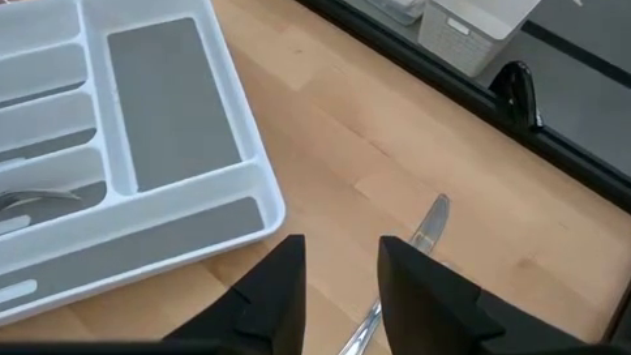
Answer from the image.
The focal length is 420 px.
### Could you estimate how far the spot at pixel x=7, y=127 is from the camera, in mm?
370 millimeters

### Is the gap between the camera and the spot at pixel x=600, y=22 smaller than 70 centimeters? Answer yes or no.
no

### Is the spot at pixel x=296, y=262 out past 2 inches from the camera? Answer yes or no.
yes

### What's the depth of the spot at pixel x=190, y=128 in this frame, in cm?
41 centimeters

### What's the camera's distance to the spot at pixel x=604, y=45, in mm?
1665 millimeters

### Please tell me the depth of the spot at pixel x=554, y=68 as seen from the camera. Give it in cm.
159 centimeters

